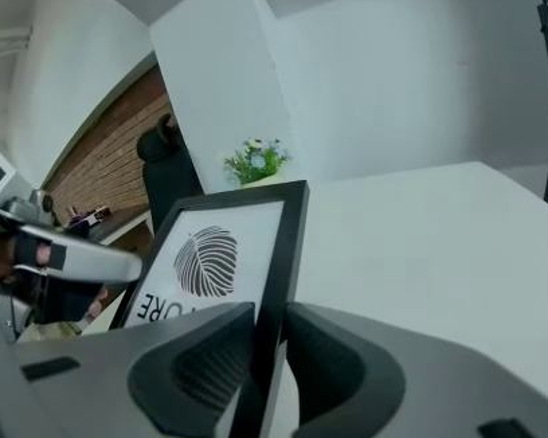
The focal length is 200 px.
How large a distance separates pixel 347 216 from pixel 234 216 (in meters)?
0.281

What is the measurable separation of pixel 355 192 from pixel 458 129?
0.488 meters

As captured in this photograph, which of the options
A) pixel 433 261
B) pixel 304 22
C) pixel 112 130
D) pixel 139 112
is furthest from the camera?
pixel 112 130

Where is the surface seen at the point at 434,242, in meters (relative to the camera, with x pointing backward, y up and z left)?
(-0.246, -0.036, -0.230)

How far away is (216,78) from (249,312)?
666 millimetres

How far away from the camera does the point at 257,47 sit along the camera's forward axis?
1.482ft

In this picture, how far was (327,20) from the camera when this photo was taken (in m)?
0.484

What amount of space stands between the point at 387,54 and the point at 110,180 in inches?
73.59

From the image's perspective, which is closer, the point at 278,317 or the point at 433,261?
the point at 278,317

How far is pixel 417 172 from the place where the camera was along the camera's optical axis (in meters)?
0.470

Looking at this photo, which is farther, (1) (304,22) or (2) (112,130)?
(2) (112,130)

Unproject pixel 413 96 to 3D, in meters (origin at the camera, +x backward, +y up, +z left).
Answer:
(-0.518, 0.398, -0.457)

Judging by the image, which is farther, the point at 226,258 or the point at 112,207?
the point at 112,207

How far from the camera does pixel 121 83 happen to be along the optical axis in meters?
0.753

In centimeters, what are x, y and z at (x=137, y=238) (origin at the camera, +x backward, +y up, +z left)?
(-127.1, -14.6, 95.6)

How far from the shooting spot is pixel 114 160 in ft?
3.932

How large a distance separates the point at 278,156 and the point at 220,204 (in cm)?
35.1

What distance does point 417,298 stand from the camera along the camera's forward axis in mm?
187

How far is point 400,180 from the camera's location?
454 mm

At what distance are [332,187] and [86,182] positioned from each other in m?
2.154

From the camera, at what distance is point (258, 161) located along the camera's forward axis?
0.461 meters

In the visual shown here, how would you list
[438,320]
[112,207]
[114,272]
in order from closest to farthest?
[114,272]
[438,320]
[112,207]

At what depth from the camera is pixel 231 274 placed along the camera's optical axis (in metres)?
0.141
